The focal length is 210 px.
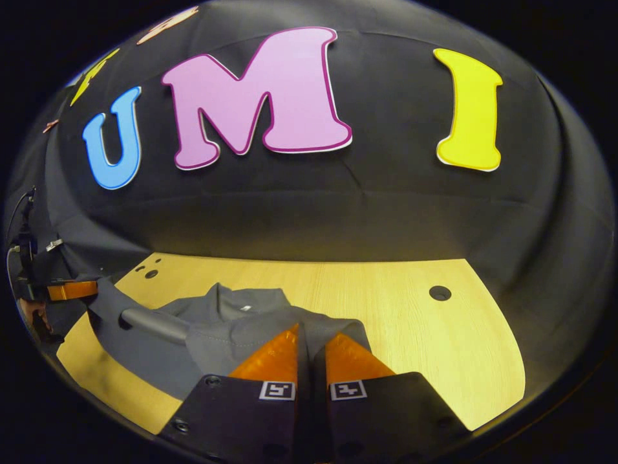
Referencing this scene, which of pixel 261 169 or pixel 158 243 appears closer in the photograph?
pixel 261 169

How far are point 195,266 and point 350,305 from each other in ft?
1.555

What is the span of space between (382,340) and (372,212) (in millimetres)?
279

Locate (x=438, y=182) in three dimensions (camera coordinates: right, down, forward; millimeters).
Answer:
(247, -109, 330)

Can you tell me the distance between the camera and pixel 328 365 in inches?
3.36

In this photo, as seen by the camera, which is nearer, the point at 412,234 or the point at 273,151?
the point at 273,151

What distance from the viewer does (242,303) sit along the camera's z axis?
41.7 cm

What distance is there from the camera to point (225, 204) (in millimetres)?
432

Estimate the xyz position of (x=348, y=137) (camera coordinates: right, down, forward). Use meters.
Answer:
(0.066, -0.176, 0.306)

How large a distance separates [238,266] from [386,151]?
491 millimetres

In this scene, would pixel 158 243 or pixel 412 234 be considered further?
pixel 158 243

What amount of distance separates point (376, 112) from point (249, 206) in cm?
32.7

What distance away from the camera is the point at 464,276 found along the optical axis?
1.348 feet

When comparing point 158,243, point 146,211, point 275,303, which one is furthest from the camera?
point 158,243

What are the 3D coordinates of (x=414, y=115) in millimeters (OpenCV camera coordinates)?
(174, -219, 259)

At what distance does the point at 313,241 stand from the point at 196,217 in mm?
301

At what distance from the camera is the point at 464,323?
28.4 cm

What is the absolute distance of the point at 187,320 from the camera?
35.8cm

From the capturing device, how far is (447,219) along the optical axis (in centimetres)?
38.4

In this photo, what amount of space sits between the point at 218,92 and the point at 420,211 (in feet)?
1.561

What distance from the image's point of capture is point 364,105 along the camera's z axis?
0.266m

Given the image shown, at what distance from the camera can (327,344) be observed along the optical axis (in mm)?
111

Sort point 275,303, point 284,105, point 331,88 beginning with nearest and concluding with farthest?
1. point 331,88
2. point 284,105
3. point 275,303
